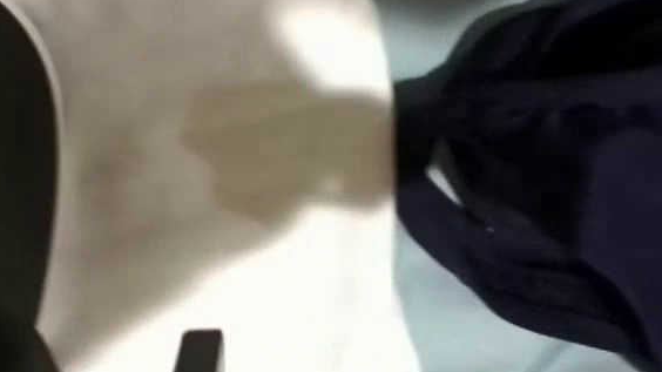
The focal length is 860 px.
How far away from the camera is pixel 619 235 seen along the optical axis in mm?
244

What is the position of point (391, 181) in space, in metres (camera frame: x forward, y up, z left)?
(0.299, 0.001, -0.021)

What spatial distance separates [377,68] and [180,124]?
0.222 feet

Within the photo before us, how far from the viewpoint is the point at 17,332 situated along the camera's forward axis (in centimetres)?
26.1

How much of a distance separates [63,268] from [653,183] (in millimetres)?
189

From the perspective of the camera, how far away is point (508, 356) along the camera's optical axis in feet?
1.101

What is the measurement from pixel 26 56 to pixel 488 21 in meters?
0.158

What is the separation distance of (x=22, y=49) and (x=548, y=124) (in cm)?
15.8

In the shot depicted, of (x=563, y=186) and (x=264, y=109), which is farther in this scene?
(x=264, y=109)

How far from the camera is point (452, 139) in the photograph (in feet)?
0.953

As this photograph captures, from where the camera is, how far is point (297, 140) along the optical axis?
0.292 meters

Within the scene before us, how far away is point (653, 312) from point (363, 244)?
0.316 feet

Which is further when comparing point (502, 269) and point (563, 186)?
point (502, 269)

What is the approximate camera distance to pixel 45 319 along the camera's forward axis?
29.0 centimetres

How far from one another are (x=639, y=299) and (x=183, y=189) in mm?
148

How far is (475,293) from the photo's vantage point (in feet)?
1.051

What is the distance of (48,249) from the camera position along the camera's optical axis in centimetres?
28.2

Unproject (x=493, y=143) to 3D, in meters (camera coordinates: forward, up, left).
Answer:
(0.276, 0.013, -0.051)

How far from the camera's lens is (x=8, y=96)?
0.259 metres

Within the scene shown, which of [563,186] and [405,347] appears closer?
[563,186]

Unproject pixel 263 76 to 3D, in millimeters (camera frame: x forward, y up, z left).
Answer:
(288, 35, 22)
